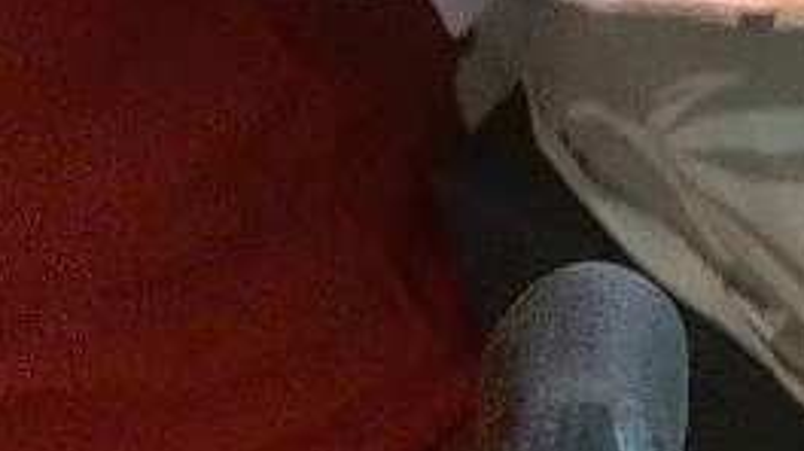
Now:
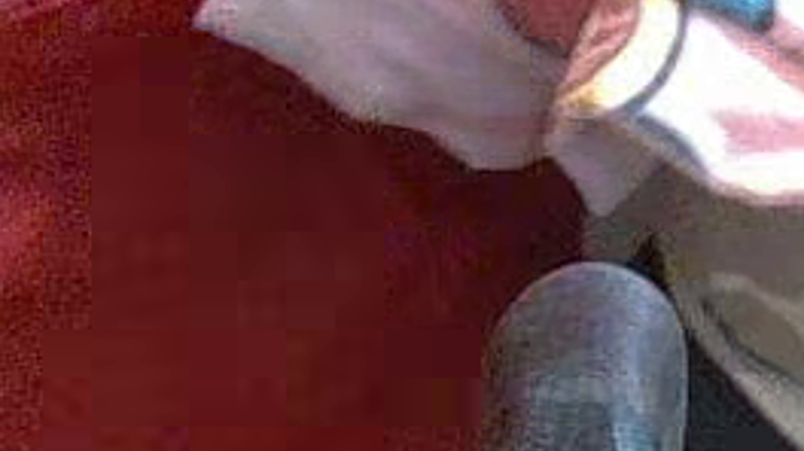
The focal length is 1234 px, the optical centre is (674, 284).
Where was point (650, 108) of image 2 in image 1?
out of view
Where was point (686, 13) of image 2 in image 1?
out of view
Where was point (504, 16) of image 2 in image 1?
out of view
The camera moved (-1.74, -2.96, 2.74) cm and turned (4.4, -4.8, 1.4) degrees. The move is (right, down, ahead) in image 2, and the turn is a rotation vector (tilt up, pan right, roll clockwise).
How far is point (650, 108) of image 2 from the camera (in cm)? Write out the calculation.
Same point in image 1: out of view, so can't triangulate
Depth by eye ~ 32.8 cm
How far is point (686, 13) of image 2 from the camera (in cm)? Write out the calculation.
Same point in image 1: out of view, so can't triangulate
Depth by eye ~ 33.8 cm
